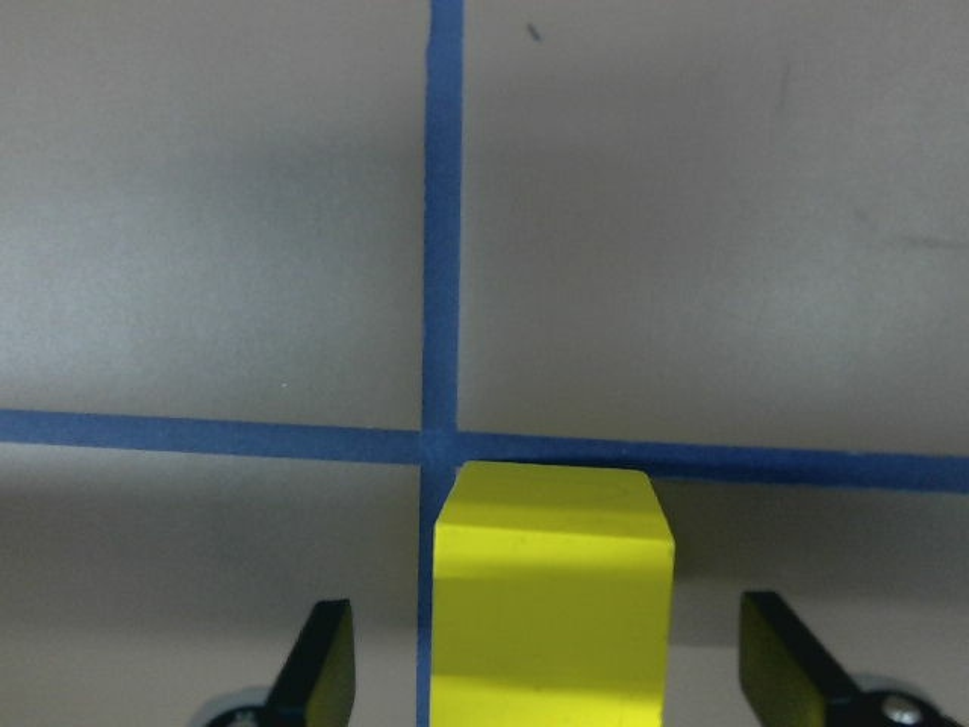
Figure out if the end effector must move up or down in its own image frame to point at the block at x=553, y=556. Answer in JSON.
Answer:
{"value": "up"}
